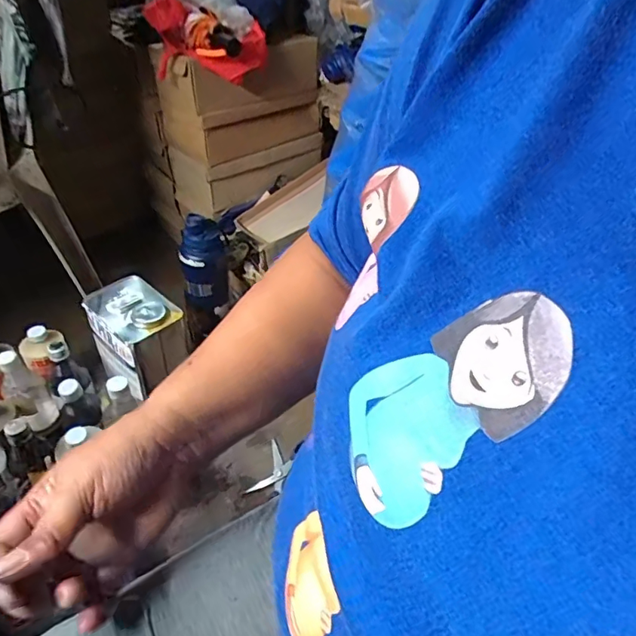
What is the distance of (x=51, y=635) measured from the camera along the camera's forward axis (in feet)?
1.040

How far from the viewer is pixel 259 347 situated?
1.114 ft

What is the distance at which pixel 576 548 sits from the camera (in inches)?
5.36

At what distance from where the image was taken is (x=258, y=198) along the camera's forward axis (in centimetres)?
116.4

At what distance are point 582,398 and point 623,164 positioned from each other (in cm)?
6.9

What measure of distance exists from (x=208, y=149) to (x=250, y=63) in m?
0.181

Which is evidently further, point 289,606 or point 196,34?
point 196,34

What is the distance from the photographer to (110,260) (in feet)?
4.376

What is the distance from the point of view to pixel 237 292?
3.816 feet

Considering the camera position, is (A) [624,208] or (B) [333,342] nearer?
(A) [624,208]

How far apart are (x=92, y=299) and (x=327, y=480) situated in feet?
2.408

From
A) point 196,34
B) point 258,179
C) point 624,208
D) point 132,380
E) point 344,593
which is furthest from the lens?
point 258,179

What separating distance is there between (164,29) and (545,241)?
3.420ft

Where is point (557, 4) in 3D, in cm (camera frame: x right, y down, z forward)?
(7.9, -10.4, 16.8)

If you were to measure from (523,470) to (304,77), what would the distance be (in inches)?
43.94

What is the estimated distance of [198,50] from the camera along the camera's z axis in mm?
920

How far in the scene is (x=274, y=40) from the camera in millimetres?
1008

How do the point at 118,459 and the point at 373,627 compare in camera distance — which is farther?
the point at 118,459

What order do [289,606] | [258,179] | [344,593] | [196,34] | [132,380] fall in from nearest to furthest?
[344,593]
[289,606]
[132,380]
[196,34]
[258,179]

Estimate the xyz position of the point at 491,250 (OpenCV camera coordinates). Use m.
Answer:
(0.060, -0.024, 0.177)

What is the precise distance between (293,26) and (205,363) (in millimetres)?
977

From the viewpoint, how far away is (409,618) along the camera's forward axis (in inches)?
6.30

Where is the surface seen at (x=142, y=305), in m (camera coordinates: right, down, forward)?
(-0.298, -0.020, 0.842)
